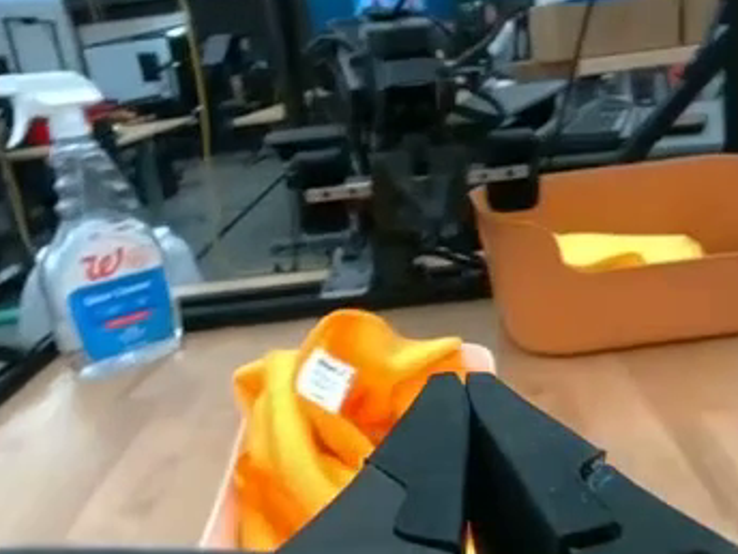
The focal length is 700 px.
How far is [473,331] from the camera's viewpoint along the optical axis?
655 millimetres

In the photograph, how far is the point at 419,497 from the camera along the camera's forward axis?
0.066m

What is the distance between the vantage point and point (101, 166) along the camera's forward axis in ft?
2.196

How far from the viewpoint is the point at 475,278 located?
742 millimetres

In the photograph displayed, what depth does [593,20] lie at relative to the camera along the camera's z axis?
2402 millimetres

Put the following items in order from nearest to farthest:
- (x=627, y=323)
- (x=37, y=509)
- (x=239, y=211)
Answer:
(x=37, y=509)
(x=627, y=323)
(x=239, y=211)

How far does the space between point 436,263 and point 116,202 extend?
0.335m

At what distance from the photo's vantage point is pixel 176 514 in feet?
1.435

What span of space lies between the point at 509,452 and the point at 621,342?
51.8cm

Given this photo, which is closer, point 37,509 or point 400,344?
point 400,344

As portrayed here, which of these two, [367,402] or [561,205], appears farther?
[561,205]

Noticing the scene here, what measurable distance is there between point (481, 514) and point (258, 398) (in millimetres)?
260

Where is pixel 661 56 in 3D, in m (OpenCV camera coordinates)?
(0.994, -0.745, 2.329)

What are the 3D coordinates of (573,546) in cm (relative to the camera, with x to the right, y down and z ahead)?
(1.7, 2.3, 5.8)

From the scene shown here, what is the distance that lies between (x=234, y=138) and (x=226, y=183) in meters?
0.361

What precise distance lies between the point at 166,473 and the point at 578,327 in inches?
13.05

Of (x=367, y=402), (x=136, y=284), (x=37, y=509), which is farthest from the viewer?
(x=136, y=284)

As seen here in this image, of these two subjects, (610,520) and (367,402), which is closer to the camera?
(610,520)

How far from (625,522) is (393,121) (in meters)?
0.491

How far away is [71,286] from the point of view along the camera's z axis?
2.137ft

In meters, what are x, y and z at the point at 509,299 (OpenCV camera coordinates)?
(0.117, 0.019, 0.575)

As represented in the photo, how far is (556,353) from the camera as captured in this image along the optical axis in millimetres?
569

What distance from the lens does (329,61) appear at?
81.7cm
